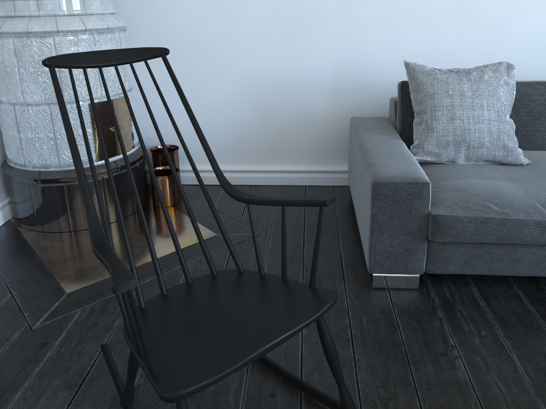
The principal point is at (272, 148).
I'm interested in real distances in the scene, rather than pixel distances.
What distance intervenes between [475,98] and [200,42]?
1.57 m

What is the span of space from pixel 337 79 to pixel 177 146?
1068 millimetres

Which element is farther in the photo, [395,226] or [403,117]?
[403,117]

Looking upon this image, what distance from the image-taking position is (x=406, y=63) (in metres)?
2.30

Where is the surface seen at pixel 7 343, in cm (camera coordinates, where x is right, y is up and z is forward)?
(-94, -69, 166)

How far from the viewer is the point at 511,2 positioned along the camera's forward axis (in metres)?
2.61

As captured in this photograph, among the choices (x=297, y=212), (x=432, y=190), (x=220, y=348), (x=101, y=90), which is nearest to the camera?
(x=220, y=348)

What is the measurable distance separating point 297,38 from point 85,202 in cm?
184

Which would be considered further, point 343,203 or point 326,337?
point 343,203

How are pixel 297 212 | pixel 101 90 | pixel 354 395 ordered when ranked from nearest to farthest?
pixel 354 395
pixel 101 90
pixel 297 212

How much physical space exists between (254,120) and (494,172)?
1415 millimetres

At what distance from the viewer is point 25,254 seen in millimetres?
2258

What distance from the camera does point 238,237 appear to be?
237cm

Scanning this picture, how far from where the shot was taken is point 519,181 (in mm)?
2002

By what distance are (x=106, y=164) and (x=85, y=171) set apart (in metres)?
1.16

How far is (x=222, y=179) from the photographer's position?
146 centimetres

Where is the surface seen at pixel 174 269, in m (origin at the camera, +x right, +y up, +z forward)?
(-0.44, -0.54, 2.10)

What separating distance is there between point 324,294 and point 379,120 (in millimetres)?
1545

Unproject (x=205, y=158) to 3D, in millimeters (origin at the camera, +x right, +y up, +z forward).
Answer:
(-438, -64, 3027)

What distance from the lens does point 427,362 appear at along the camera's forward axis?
5.02ft

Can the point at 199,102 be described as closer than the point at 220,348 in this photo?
No

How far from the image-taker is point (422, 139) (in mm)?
2203

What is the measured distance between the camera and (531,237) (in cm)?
175
